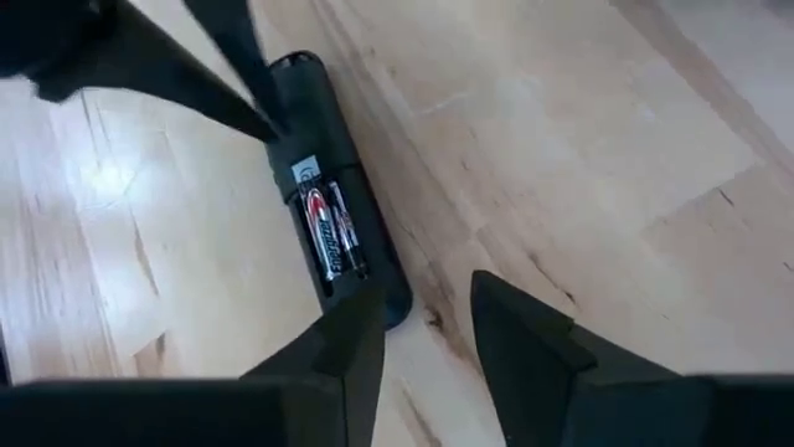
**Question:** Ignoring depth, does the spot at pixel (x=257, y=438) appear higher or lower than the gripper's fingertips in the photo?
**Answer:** lower

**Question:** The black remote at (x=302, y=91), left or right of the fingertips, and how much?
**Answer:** left by 5.3 cm

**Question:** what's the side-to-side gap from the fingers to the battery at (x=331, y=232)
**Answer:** left by 3.7 cm

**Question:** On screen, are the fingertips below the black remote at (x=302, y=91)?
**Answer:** yes

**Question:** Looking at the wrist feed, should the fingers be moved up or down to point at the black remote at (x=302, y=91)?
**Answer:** up

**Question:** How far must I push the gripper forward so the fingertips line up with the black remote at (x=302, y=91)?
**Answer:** around 9.5 cm

